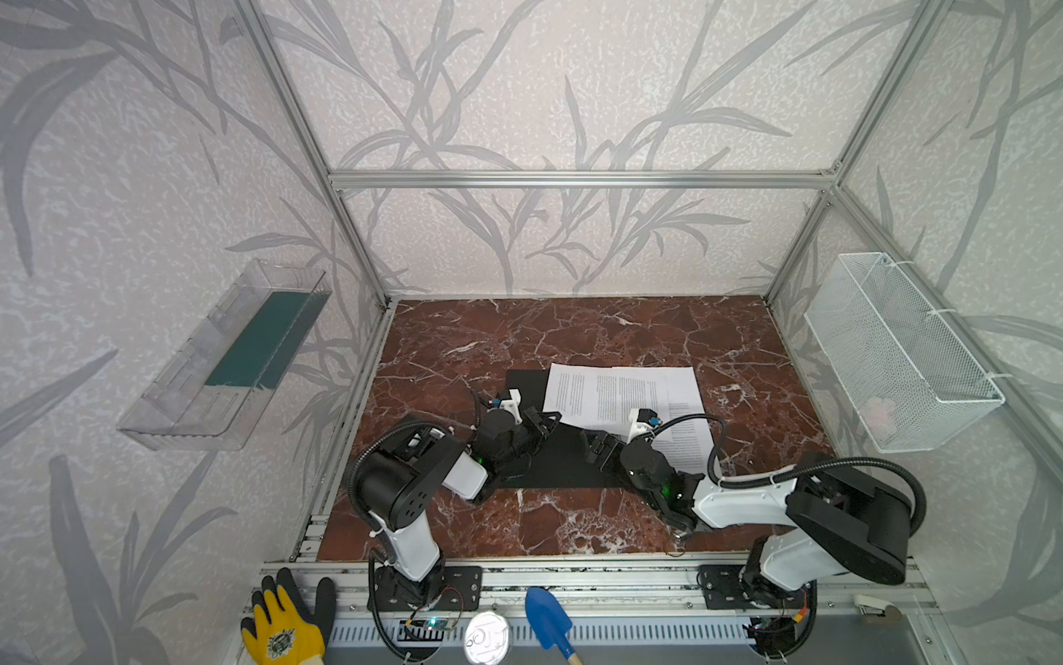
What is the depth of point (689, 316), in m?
1.200
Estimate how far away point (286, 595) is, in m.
0.718
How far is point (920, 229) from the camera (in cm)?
77.7
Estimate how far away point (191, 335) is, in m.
0.631
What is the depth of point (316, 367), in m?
0.956
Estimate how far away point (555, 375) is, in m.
1.053
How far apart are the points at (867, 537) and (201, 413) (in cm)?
89.9
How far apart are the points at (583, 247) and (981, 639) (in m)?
1.083
